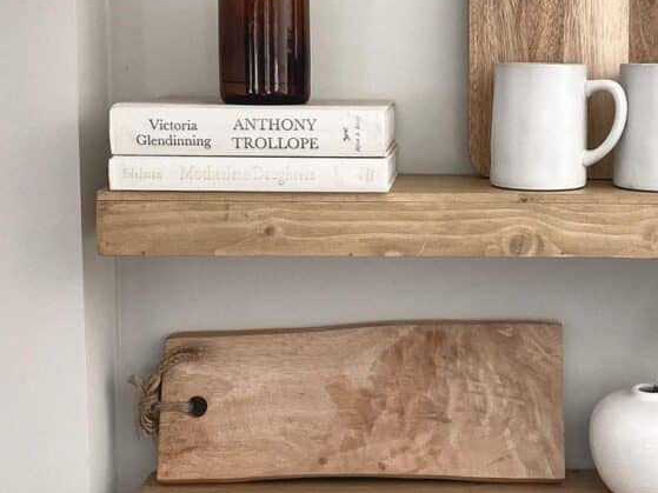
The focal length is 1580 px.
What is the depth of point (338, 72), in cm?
141.1
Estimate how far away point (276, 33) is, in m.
1.295
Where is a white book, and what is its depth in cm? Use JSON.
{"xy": [252, 172], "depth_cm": 126.8}
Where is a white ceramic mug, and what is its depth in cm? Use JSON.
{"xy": [546, 125], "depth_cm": 128.9}
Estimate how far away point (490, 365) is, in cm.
140.2
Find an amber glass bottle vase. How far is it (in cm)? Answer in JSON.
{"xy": [264, 27], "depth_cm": 129.1}
